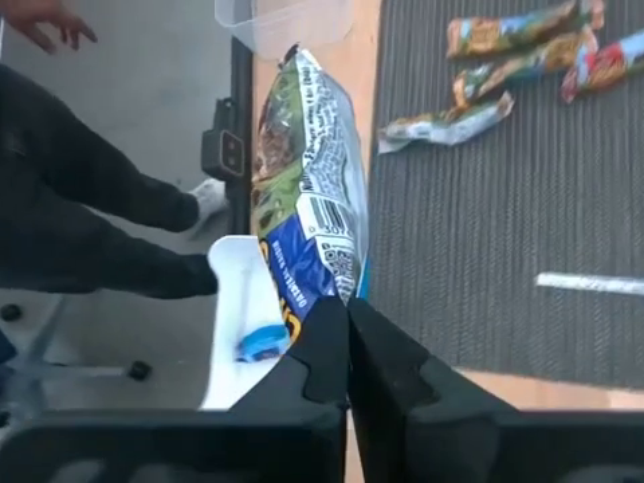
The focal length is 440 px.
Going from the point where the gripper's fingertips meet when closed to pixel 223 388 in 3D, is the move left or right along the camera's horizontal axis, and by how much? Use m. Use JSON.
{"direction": "left", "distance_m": 0.104}

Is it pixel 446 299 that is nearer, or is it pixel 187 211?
pixel 446 299

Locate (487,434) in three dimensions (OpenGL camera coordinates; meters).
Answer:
(0.016, -0.019, -0.042)

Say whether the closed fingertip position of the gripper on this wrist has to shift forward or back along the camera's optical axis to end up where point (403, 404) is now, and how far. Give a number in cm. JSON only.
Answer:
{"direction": "back", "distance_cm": 5.0}

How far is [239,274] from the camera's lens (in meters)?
0.441

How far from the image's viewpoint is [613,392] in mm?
371

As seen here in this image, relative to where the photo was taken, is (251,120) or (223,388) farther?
(251,120)

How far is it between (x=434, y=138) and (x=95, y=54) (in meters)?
1.770

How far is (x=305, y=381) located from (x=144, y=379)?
4.913 ft

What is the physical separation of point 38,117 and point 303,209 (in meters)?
0.691

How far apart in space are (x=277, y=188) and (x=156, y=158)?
5.089ft

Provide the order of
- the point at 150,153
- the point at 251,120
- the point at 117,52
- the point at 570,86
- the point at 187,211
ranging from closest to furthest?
the point at 570,86, the point at 251,120, the point at 187,211, the point at 150,153, the point at 117,52

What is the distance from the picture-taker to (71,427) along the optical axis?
0.034m

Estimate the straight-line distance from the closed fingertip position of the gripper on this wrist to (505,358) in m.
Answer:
0.344

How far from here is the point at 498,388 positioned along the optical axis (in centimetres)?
40.0

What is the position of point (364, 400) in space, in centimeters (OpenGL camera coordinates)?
(0.8, -3.0, -8.4)

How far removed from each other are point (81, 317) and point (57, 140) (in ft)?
3.372

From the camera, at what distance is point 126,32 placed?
1674mm

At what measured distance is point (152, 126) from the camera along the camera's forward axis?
1564mm

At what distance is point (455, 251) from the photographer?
16.86 inches

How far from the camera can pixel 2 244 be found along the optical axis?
57.3 cm

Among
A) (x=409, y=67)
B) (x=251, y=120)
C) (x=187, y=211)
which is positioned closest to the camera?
(x=409, y=67)

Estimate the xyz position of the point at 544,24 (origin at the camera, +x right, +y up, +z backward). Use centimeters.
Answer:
(20.8, 20.3, -41.0)

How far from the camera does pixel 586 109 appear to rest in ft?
1.337

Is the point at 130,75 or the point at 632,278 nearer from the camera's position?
the point at 632,278

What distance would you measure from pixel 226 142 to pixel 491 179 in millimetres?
275

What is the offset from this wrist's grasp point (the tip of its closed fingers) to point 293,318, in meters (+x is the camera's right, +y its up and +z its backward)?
(-0.015, -0.002, -0.002)
